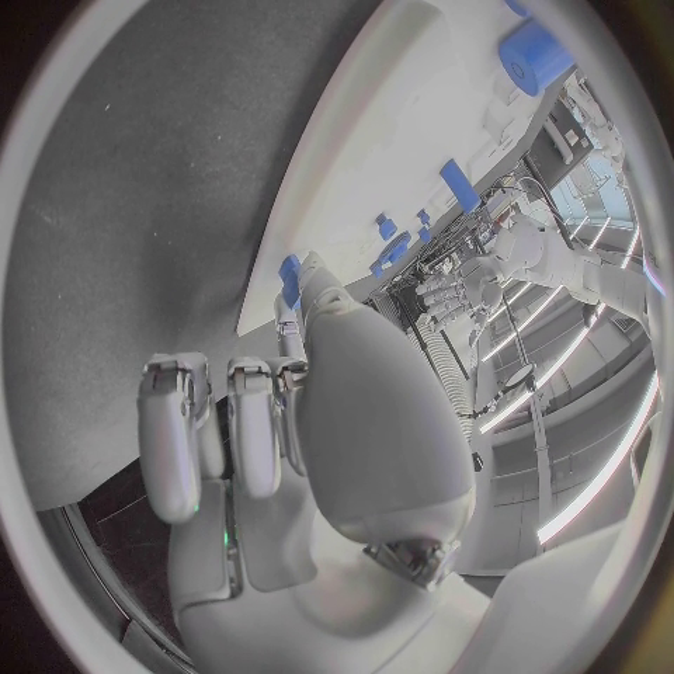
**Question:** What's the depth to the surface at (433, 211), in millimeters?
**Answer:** 259 mm

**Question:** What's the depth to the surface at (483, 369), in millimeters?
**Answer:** 3086 mm

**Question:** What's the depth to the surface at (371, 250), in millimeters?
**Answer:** 239 mm

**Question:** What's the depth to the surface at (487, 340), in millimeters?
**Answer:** 3773 mm

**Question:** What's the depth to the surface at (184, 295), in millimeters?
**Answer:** 93 mm

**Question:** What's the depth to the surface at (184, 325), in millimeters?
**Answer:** 114 mm

